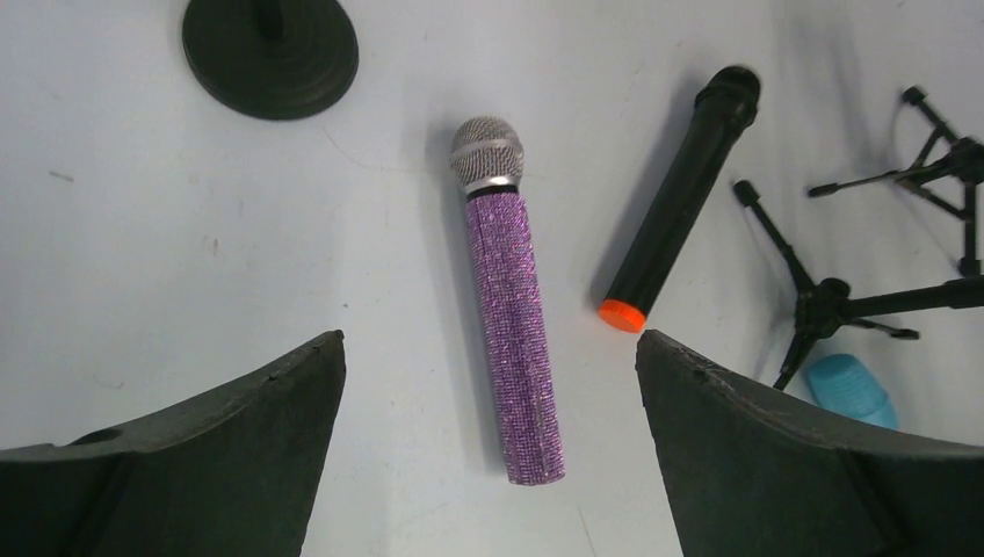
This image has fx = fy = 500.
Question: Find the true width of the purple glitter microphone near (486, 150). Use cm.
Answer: 3.8cm

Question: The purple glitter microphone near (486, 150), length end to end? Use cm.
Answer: 23.3cm

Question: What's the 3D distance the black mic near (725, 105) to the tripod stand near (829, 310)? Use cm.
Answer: 17.8cm

